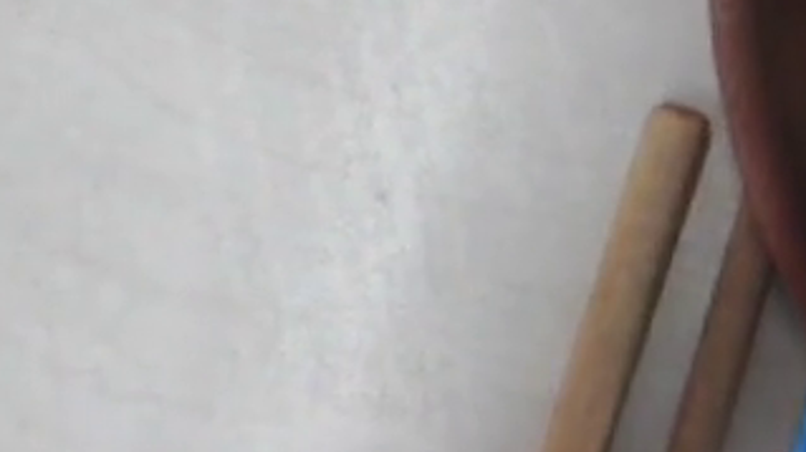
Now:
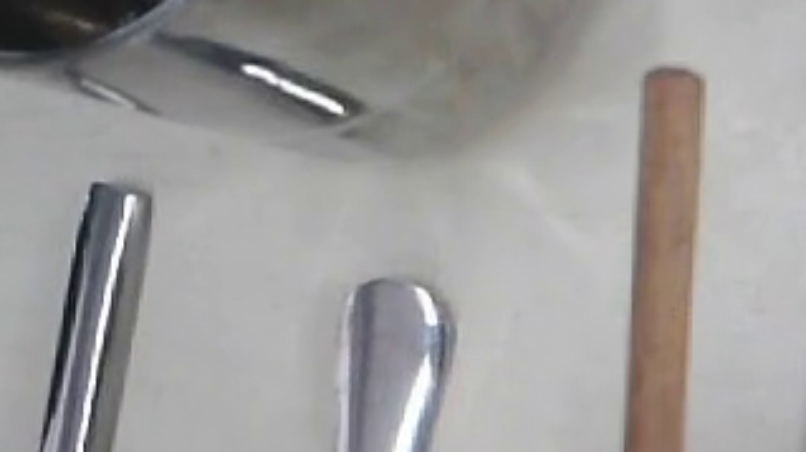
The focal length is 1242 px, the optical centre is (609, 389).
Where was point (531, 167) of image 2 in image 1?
out of view
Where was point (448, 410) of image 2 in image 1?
out of view
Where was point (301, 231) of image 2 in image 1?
out of view
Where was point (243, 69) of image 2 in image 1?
out of view
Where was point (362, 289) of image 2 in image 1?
out of view
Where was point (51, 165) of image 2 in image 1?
out of view
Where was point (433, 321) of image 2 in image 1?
out of view
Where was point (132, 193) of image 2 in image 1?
out of view
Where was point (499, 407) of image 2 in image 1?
out of view
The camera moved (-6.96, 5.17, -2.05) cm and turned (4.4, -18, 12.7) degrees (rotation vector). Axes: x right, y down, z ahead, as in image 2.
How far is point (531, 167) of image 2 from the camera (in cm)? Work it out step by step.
Same point in image 1: out of view, so can't triangulate
Estimated depth ≈ 19.5 cm
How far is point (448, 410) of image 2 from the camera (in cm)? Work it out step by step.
Same point in image 1: out of view, so can't triangulate
Estimated depth ≈ 20.2 cm
